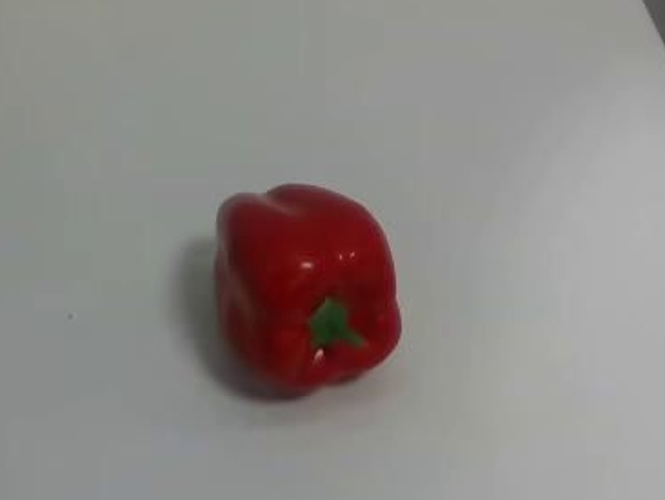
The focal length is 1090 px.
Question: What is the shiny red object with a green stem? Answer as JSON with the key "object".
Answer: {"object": "red bell pepper"}

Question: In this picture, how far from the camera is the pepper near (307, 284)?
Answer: 41.4 cm

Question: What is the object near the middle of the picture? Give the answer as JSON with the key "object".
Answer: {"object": "bell pepper"}

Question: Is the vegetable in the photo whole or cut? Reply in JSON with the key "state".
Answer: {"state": "whole"}

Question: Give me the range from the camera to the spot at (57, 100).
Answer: 55.6 cm

